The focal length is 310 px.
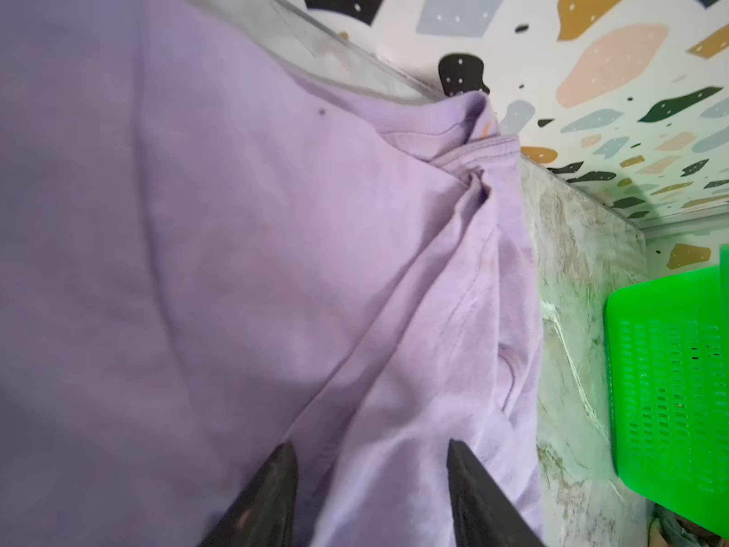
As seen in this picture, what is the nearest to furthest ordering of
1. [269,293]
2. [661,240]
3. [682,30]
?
[269,293]
[682,30]
[661,240]

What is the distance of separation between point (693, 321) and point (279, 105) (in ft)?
1.17

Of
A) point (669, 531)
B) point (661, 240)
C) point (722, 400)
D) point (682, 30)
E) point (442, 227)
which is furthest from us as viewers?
point (661, 240)

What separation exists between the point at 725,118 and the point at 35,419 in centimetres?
42.9

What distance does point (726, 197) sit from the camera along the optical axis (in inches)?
16.90

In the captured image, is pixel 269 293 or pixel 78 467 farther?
pixel 269 293

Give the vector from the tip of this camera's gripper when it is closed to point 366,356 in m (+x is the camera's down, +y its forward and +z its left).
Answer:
(-0.025, 0.023, 0.001)

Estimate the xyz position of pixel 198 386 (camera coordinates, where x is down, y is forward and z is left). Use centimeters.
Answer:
(3.0, 8.6, 4.7)

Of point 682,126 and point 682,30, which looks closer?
point 682,30

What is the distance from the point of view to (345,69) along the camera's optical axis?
130mm

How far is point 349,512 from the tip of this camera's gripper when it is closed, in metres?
0.02

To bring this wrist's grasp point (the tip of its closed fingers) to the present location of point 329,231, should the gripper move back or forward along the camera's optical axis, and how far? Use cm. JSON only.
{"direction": "forward", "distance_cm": 2.2}

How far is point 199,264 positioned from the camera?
8.9cm

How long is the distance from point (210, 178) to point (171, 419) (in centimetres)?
6.3

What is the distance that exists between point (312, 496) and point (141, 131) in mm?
112

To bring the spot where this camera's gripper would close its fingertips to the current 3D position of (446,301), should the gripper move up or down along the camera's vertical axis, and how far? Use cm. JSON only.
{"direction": "up", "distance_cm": 4.3}

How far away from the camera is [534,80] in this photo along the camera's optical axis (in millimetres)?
197

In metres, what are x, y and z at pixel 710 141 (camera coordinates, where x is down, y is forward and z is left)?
(-0.112, 0.278, -0.315)

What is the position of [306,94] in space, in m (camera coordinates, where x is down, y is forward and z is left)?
(-0.060, 0.114, 0.021)

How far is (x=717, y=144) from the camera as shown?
28.3 centimetres

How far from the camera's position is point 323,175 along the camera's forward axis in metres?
0.11

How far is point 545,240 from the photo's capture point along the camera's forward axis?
245mm

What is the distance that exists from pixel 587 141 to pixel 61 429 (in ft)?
1.18

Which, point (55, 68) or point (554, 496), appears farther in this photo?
point (554, 496)

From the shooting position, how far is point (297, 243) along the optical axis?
4.21 inches

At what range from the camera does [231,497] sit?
87 millimetres
